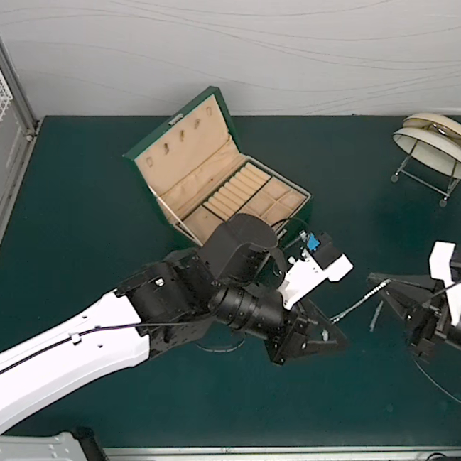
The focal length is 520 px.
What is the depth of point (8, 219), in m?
1.06
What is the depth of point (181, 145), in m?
0.98
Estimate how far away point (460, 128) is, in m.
0.97
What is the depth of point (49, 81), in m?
1.18
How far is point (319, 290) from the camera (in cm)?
59.1
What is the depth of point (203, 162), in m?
1.03
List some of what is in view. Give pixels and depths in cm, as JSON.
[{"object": "round mirror on wire stand", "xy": [442, 153], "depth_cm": 94.2}]
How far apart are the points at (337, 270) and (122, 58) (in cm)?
75.6
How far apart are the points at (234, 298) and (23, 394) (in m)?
0.23
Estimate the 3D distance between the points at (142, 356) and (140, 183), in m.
0.46
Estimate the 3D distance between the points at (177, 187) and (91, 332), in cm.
52.4
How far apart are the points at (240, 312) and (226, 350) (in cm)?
7.9
